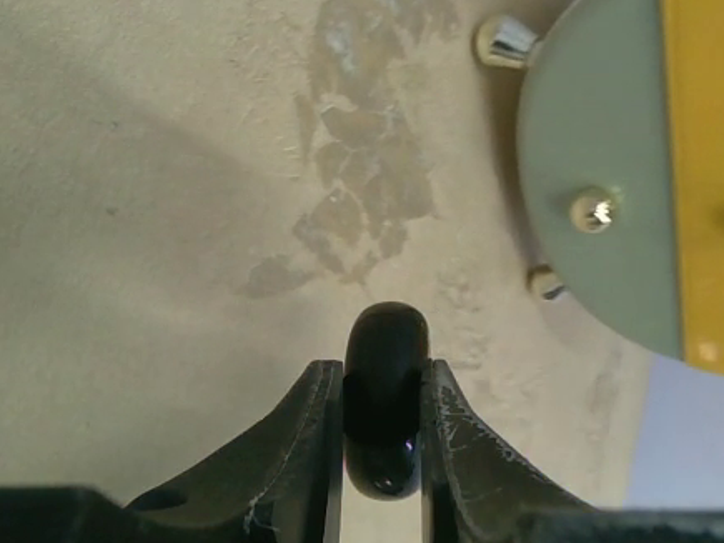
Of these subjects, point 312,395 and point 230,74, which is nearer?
point 312,395

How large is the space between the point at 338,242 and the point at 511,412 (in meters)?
0.205

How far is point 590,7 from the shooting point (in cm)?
25.5

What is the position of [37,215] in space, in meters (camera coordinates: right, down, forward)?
(-0.078, -0.013, 0.162)

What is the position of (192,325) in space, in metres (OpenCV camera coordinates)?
(-0.051, 0.016, 0.201)

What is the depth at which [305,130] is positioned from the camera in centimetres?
23.0

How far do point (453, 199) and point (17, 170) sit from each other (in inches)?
7.94

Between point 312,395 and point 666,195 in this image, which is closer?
point 312,395

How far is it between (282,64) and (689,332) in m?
0.248

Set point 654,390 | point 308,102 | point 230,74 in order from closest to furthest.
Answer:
point 230,74 → point 308,102 → point 654,390

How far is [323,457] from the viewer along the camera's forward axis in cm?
9.0

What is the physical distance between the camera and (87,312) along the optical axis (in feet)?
0.573

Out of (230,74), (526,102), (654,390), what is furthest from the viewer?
(654,390)

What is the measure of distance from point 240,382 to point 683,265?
216 millimetres

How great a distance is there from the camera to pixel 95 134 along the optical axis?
17.1 centimetres

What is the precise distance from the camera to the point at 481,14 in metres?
0.317

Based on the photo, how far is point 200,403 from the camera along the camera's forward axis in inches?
8.15

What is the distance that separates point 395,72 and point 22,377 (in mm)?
178

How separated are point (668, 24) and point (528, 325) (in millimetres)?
210

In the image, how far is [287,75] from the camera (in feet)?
0.722

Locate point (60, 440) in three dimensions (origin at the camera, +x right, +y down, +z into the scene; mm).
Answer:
(-77, 43, 173)

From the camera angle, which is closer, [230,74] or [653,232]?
[230,74]

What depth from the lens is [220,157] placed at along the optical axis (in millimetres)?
202
